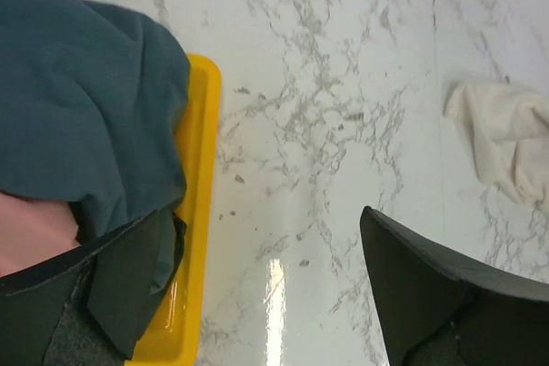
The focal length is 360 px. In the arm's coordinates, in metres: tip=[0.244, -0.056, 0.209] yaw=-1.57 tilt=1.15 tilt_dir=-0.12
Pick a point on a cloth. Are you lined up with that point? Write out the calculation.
Cloth: at (504, 116)
Going straight down, the gripper lands at: (206, 245)
Error right in the picture ~ 0.358 m
Error up in the picture ~ 0.159 m
Picture right, in the arm's axes = (cos(yaw), sin(yaw)) = (cos(-1.57), sin(-1.57)) = (0.001, -1.000)
Picture up, in the arm's axes = (-sin(yaw), cos(yaw)) = (1.000, 0.001)
Move = error right * picture right + error up * picture up = 0.358 * (0.001, -1.000) + 0.159 * (1.000, 0.001) = (0.159, -0.358) m
Target = tip + move = (0.244, -0.056) + (0.159, -0.358) = (0.403, -0.414) m
Distance to move = sqrt(0.159**2 + (-0.358)**2) = 0.392 m
Lined up (within 0.02 m)? 0.392 >= 0.02, so no
